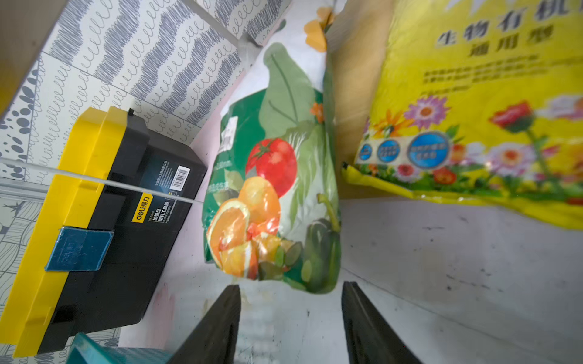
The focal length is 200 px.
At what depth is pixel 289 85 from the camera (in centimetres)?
12.4

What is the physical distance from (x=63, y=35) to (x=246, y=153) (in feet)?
1.56

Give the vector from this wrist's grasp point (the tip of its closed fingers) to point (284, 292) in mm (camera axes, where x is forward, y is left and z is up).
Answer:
(89, 4, -46)

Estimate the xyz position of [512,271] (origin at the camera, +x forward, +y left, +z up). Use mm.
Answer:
(96, -106, -41)

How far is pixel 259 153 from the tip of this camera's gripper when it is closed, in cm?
6.8

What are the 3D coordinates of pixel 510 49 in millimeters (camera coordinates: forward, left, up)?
(73, -80, 43)

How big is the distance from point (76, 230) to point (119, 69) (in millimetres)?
296

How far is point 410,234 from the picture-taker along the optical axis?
12.9 centimetres

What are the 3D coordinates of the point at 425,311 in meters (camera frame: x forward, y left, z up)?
(0.114, -0.076, -0.069)

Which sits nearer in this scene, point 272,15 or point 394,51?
point 394,51

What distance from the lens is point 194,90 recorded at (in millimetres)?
466

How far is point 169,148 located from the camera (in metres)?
0.36

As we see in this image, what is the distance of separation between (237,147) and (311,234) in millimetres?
70

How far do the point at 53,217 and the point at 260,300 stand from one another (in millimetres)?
322

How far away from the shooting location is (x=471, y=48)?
82 mm

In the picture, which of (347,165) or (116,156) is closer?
(347,165)

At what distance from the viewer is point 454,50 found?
0.09 metres

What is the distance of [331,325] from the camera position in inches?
5.81

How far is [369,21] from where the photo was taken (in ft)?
0.51

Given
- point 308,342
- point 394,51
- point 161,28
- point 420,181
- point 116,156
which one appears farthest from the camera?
point 161,28

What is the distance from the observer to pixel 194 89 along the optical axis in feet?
1.52

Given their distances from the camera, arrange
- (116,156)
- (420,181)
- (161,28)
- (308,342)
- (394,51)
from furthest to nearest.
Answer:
(161,28) → (116,156) → (308,342) → (394,51) → (420,181)

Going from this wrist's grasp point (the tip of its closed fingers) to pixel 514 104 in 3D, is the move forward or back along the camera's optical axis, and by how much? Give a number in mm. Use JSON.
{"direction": "back", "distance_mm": 27}

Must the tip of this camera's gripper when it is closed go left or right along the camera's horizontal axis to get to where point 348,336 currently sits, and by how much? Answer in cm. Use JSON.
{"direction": "right", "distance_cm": 2.5}

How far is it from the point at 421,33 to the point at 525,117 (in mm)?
58

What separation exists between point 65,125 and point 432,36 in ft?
2.24

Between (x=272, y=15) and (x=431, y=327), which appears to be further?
(x=272, y=15)
